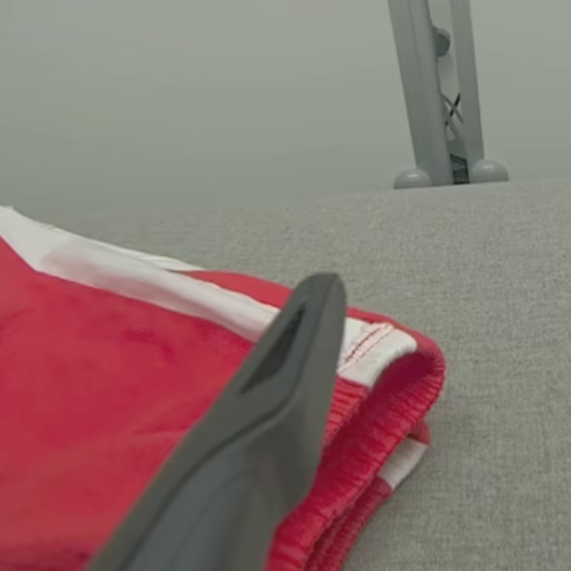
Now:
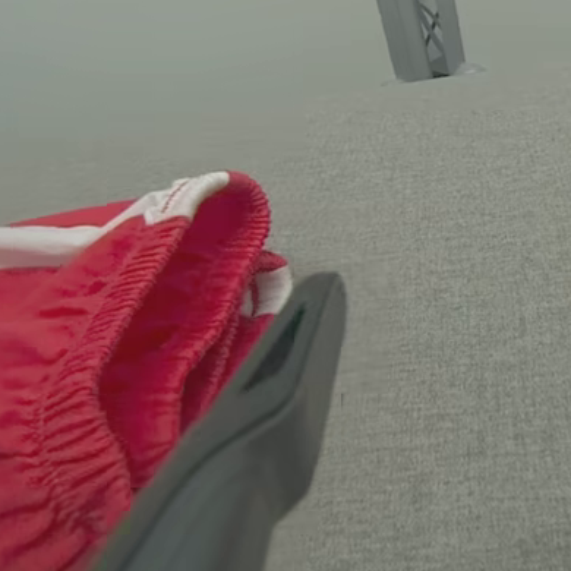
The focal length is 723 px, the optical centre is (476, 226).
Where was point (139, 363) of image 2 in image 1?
hidden
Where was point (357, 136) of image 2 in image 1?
[389, 245]
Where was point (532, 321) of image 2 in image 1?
[556, 456]
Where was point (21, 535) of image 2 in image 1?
out of view
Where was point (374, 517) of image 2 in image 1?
out of view
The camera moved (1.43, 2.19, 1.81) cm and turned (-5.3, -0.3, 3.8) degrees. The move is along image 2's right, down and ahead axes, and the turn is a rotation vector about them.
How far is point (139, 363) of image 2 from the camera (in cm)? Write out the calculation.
In image 1: hidden, so can't triangulate
Estimated depth ~ 19.7 cm
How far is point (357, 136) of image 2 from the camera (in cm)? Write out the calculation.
In image 1: (389, 245)
Lens distortion: small
Corrected for the turn = (389, 245) rotated by (5.3, 0.3, -3.8) degrees = (392, 184)
Parallax in y = 184 - 136 = 48 px
Pixels from centre = 184 - 226 = -42 px
Depth = (focal length * move down - pixels from centre * move ahead) / parallax = (723 * 2.19 - (-42) * 1.81) / 48 = (1583.37 - (-76.02)) / 48 = 1659.39 / 48 = 34.6 cm
